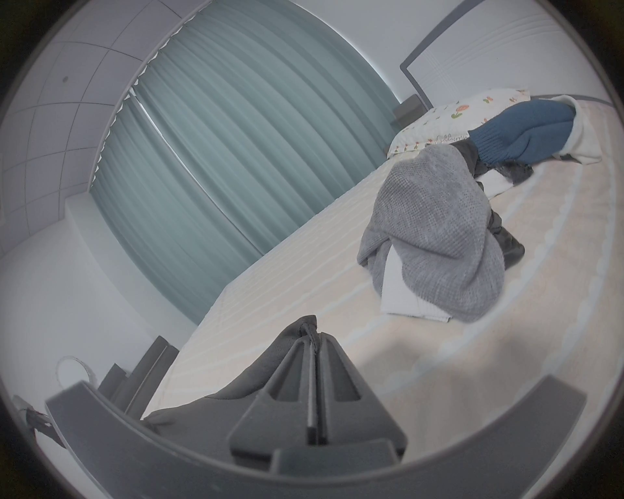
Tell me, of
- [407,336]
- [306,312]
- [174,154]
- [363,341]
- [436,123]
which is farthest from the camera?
[174,154]

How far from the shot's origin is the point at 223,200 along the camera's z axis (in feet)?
4.266

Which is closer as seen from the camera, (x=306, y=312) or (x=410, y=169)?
(x=410, y=169)

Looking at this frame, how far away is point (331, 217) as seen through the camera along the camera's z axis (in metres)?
0.722

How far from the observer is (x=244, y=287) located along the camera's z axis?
0.796 meters

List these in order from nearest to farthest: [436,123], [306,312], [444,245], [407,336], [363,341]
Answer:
[444,245], [407,336], [363,341], [306,312], [436,123]

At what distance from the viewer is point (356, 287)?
267mm

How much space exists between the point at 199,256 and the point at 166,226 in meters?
0.498

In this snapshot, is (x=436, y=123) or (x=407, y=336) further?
(x=436, y=123)

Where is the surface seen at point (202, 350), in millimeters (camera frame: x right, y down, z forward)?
(-406, 374, 501)

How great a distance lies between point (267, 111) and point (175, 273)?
194.9 centimetres

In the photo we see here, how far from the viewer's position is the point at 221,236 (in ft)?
4.697

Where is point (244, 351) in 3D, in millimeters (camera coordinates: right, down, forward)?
(-150, 229, 328)

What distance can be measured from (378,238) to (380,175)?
63.2 centimetres

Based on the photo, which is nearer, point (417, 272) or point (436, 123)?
point (417, 272)

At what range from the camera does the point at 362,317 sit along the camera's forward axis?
0.693ft

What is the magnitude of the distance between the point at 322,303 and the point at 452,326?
0.209m

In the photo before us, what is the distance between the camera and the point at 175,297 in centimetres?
182.3

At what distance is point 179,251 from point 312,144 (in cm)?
168.3

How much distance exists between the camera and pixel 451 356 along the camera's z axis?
10.3 cm

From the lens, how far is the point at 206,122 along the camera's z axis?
1.028 m

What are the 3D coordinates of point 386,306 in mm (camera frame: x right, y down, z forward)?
(85, 64, 174)

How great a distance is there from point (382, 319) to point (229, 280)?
172.7 cm
